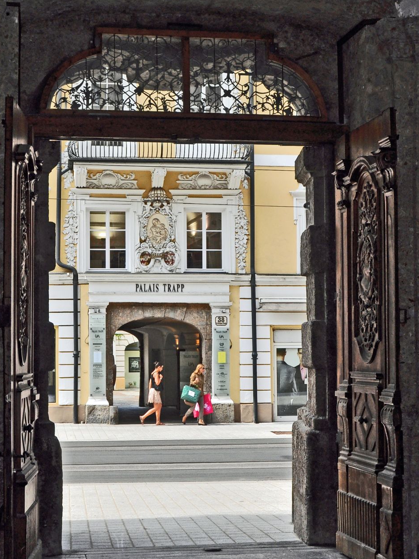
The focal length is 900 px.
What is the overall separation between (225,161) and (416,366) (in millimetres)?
15666

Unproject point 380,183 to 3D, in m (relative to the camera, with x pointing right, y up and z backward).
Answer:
(1.17, 0.66, -6.16)

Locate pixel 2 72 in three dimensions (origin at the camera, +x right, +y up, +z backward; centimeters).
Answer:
(-147, 146, -636)

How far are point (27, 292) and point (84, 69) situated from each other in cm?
187

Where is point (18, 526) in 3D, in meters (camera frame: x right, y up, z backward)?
(-1.19, -1.54, -5.61)

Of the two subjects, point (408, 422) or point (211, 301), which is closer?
point (408, 422)

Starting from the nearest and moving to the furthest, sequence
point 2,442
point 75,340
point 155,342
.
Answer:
point 2,442 → point 75,340 → point 155,342

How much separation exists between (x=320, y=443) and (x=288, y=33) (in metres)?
3.25

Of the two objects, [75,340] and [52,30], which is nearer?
[52,30]

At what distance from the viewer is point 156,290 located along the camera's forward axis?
21.7m

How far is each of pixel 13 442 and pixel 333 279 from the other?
9.76 ft

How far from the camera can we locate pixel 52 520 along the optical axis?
6728 mm

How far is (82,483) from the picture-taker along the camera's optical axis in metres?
11.7

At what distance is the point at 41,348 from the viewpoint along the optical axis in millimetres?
6898

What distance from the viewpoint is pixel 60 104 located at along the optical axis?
22.6ft

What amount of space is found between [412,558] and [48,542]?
8.69ft

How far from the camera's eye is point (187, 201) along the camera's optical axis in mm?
21989

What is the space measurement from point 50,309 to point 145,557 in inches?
615

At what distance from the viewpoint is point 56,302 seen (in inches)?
847

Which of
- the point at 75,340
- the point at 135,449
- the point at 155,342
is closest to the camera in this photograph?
the point at 135,449

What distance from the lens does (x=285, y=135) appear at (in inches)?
276

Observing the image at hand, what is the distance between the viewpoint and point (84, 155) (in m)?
21.4

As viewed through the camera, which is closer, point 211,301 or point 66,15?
point 66,15
